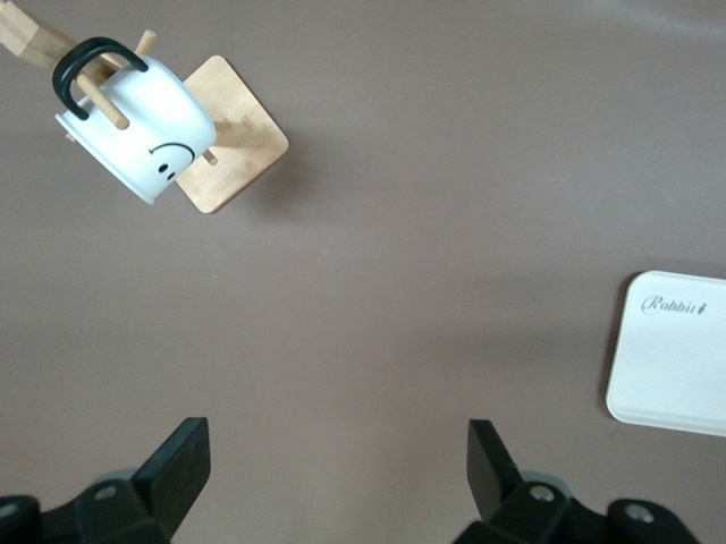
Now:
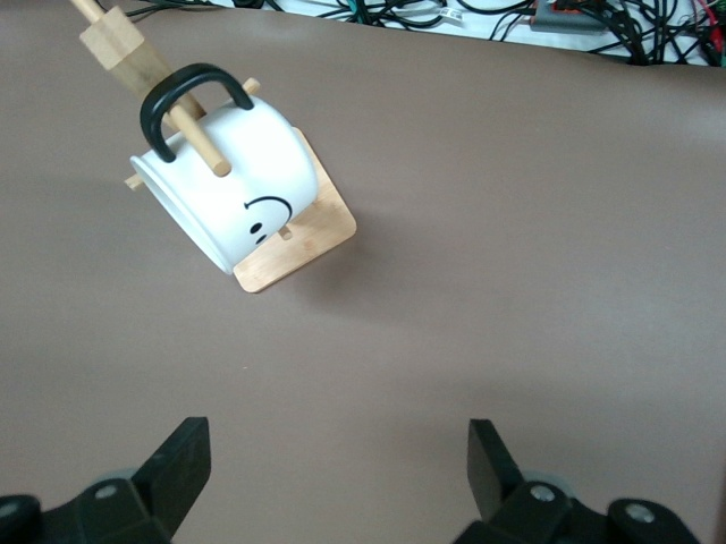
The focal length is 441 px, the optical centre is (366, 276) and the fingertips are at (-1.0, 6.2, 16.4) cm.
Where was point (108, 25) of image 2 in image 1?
[7, 17]
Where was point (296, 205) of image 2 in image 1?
[197, 146]
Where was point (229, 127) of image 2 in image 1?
[130, 86]
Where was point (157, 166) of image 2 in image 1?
[74, 123]
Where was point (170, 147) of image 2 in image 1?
[83, 107]
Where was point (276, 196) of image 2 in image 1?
[174, 142]
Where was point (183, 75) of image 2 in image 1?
[81, 49]
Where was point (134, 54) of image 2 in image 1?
[34, 40]
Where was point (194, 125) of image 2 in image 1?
[96, 90]
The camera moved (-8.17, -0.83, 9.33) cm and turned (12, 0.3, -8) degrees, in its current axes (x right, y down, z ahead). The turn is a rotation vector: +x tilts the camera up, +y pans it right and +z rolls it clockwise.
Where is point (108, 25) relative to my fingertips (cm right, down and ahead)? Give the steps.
In image 1: (7, 17)
Lens distortion: small
Without the rotation = (7, 17) rotated by (-12, -0.3, 8) degrees = (69, 87)
Disparity in y = 87 − 25 = 62 px
Pixels from centre = 87 − 276 = -189 px
Depth = (focal length × move down − pixels from centre × move ahead) / disparity = (441 × (-0.83) − (-189) × 9.33) / 62 = (-366.03 − (-1763.37)) / 62 = 1397.34 / 62 = 22.5 cm
Right of the camera ≈ -13.4 cm
Down from the camera ≈ -13.0 cm
From the fingertips = (right, down, depth) − fingertips = (-13.4, -13.0, 22.5) − (-1.0, 6.2, 16.4) = (-12.4, -19.2, 6.1) cm
Would closing now pinch that exact spot? no
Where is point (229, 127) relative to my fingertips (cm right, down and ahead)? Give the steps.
In image 1: (130, 86)
Lens distortion: small
Without the rotation = (130, 86) rotated by (-12, -0.3, 8) degrees = (164, 159)
Disparity in x = 164 − 229 = -65 px
Pixels from centre = 164 − 366 = -202 px
Depth = (focal length × move right − pixels from centre × move ahead) / disparity = (441 × (-8.17) − (-202) × 9.33) / (-65) = (-3602.97 − (-1884.66)) / (-65) = -1718.31 / (-65) = 26.4 cm
Right of the camera = (x − centre x) × depth / focal length = (229 − 366) × 26.4 / 441 = -8.2 cm
Down from the camera = (y − centre y) × depth / focal length = (127 − 276) × 26.4 / 441 = -8.9 cm
From the fingertips = (right, down, depth) − fingertips = (-8.2, -8.9, 26.4) − (-1.0, 6.2, 16.4) = (-7.2, -15.1, 10.0) cm
Would closing now pinch that exact spot? no
